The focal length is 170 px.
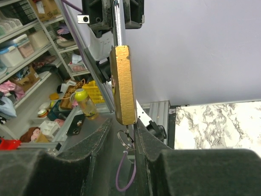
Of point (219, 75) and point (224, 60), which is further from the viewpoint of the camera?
point (219, 75)

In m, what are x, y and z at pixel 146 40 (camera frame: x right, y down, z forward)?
(0.064, -0.227, 0.656)

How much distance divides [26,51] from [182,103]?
207.7 centimetres

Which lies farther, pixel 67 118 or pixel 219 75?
pixel 67 118

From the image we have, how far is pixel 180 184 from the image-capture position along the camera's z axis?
0.03m

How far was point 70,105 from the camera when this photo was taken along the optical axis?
6.911 feet

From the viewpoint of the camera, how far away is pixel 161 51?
676 mm

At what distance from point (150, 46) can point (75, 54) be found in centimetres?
194.9

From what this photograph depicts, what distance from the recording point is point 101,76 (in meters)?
0.55

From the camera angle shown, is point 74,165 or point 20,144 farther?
point 20,144

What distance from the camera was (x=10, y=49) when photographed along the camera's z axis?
183.4cm

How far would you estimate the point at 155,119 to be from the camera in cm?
76.0

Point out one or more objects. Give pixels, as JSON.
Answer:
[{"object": "key", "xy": [128, 130]}]

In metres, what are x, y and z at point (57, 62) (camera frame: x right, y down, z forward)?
(-1.105, -0.531, 2.536)

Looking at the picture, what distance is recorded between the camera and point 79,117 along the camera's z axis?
933 millimetres

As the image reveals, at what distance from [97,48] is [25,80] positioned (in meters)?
1.88

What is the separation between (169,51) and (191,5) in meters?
0.18

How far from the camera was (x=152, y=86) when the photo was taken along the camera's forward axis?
796 millimetres
